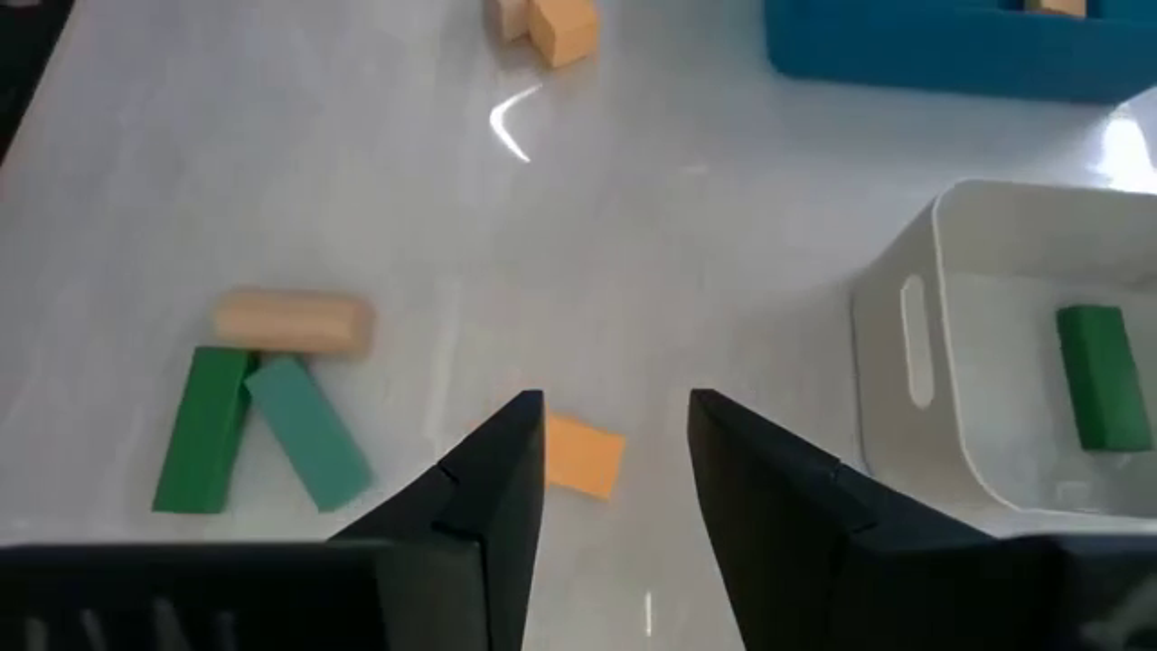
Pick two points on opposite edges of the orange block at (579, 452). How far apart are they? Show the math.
Actual size ≈ 3.1 cm
Endpoints: (570, 489), (588, 423)
Size in the image = √((588 - 570)² + (489 - 423)²) = 68 px
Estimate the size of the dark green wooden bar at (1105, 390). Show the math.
Actual size ≈ 7.4 cm
Endpoints: (1088, 304), (1118, 451)
Size in the image = √((1118 - 1088)² + (451 - 304)²) = 150 px
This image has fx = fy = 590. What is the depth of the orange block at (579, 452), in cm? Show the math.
Distance = focal length · actual size / size in the image = 590 · 3.1 / 68 = 26.9 cm
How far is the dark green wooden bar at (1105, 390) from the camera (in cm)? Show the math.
Distance = focal length · actual size / size in the image = 590 · 7.4 / 150 = 29.1 cm
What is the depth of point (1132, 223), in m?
0.265
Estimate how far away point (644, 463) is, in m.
0.279
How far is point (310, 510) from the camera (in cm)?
26.3
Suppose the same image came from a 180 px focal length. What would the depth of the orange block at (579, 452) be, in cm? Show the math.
Distance = focal length · actual size / size in the image = 180 · 3.1 / 68 = 8.2 cm
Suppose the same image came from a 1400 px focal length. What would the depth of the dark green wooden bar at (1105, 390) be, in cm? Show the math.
Distance = focal length · actual size / size in the image = 1400 · 7.4 / 150 = 69.1 cm
